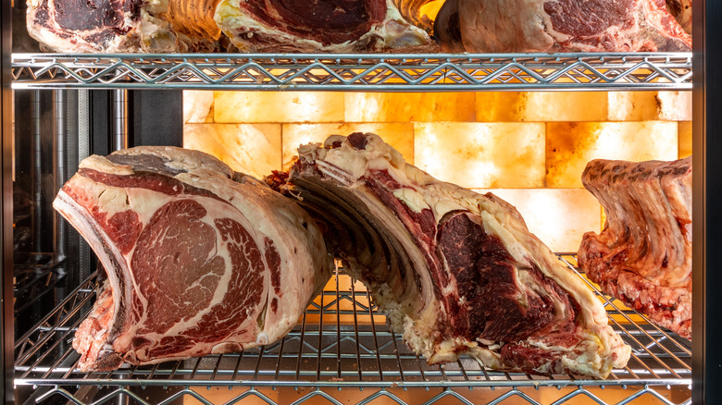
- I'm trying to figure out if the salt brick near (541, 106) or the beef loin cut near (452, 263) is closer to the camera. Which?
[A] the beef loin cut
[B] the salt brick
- A
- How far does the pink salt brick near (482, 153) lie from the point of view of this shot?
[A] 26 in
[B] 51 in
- B
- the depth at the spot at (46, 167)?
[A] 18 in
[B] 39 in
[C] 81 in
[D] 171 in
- B
